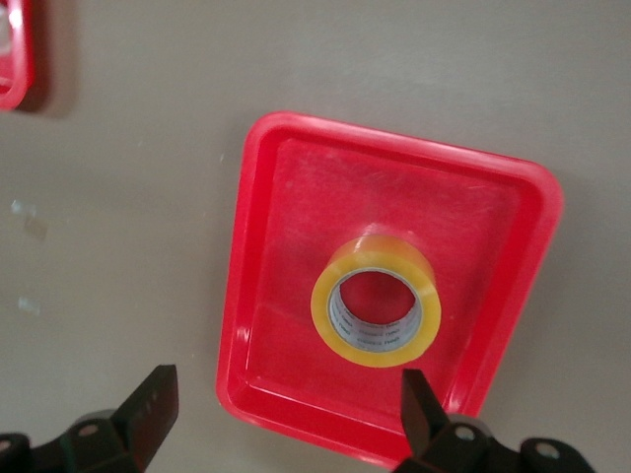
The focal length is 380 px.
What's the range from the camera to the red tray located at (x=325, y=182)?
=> 0.356 metres
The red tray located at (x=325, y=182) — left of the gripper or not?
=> no
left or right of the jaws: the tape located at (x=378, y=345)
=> right
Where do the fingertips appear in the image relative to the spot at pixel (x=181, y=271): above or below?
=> below
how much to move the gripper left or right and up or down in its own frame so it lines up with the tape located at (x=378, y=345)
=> 0.068 metres right / 0.060 metres down
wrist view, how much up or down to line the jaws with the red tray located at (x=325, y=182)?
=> 0.088 metres up
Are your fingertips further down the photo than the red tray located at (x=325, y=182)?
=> yes
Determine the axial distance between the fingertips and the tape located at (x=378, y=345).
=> 0.180 metres
